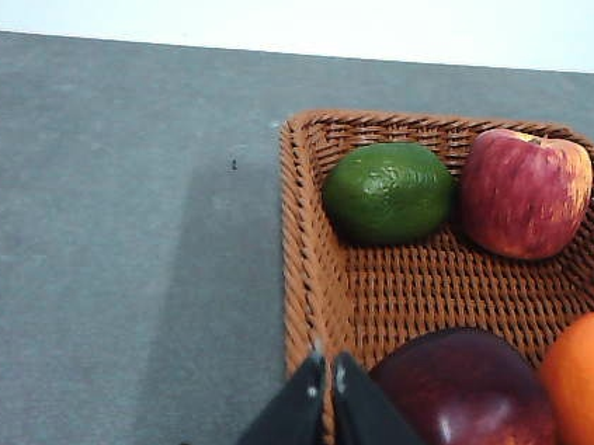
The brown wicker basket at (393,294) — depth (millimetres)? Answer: 332
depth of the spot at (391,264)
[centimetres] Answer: 35.4
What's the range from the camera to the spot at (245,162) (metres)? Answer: 0.480
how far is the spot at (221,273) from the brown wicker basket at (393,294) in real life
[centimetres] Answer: 9.7
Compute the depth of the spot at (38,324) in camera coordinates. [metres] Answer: 0.315
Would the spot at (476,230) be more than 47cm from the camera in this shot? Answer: no
